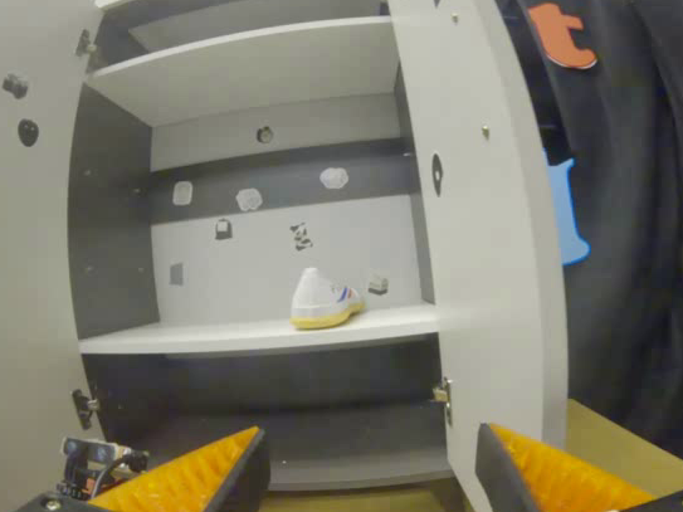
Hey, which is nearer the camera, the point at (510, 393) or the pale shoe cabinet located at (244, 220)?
The point at (510, 393) sits closer.
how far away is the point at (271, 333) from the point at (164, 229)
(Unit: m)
I get 0.440 m.
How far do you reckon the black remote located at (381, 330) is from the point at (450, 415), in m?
I can't find the black remote in this picture.
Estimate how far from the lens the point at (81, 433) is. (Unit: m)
I'd say 0.388 m.
